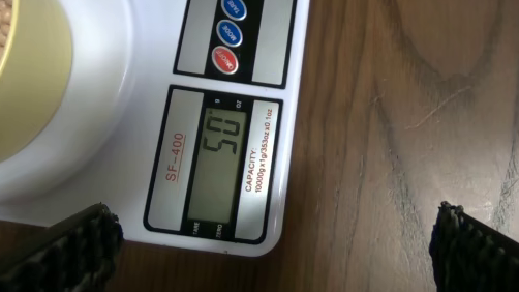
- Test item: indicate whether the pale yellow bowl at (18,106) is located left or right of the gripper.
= left
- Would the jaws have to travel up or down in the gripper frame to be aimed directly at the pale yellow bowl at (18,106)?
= up
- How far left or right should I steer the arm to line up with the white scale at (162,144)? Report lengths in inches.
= left: 2.1
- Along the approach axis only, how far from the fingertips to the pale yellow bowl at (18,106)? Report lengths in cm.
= 3.4
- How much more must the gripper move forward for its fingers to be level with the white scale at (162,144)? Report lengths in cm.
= 6.4
